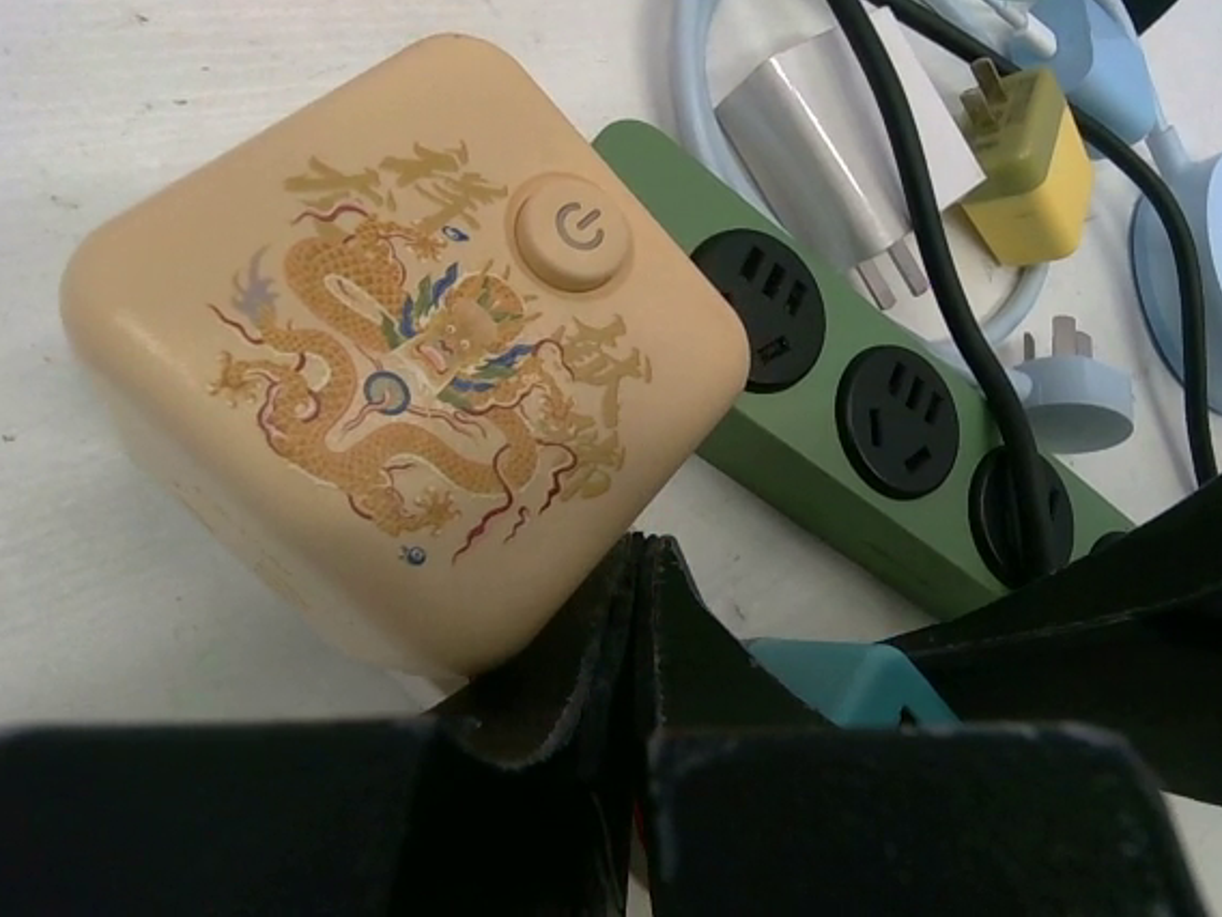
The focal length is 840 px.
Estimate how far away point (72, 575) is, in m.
0.135
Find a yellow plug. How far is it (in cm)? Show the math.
Pixel: (1029, 207)
Edges: (1025, 264), (1029, 70)
Span in pixels = sqrt((1029 - 1025)**2 + (264 - 70)**2) = 194 px
Actual span ~ 5.9 cm
Distance = focal length * actual span / span in pixels = 840 * 5.9 / 194 = 25.5 cm
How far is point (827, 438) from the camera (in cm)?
18.8
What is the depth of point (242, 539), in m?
0.096
